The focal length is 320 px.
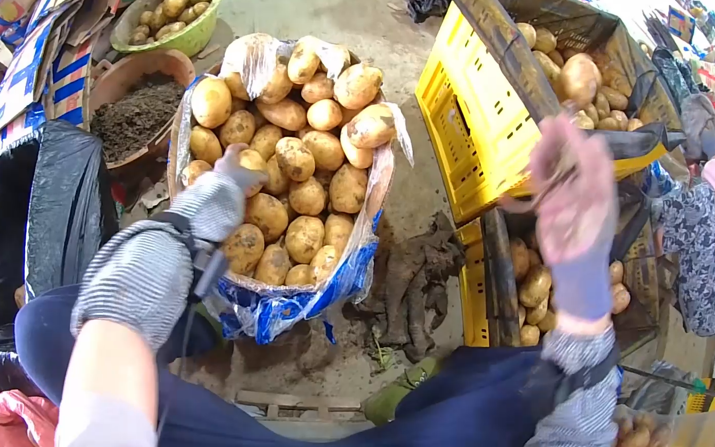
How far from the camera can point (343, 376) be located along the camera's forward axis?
0.678 m

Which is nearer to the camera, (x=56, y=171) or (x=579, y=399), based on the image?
(x=579, y=399)

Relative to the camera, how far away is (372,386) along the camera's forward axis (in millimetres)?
676

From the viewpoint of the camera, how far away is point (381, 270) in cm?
70.6

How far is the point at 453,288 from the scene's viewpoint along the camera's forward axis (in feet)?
2.470

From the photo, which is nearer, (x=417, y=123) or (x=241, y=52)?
(x=241, y=52)

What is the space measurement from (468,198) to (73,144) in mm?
875

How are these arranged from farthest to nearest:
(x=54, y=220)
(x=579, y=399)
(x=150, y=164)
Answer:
1. (x=150, y=164)
2. (x=54, y=220)
3. (x=579, y=399)

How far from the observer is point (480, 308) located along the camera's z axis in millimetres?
689

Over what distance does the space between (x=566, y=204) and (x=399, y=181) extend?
1.856 ft

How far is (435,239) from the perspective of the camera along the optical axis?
0.714 meters

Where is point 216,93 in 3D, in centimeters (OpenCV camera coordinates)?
(-24.3, -23.1, 48.6)

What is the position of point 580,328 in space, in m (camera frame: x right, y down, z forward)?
(0.216, 0.098, 0.235)

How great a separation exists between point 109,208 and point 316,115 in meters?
0.466

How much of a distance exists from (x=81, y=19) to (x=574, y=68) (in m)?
1.347

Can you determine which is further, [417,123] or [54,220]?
[417,123]

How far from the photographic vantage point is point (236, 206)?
403 millimetres

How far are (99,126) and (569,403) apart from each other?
1.155m

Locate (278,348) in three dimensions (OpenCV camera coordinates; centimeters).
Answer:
(-17.6, 29.0, 67.3)

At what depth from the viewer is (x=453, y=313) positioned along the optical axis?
2.420ft

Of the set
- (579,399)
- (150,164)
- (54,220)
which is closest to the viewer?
(579,399)

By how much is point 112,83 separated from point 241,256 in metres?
0.757

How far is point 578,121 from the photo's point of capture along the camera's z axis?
0.516 m
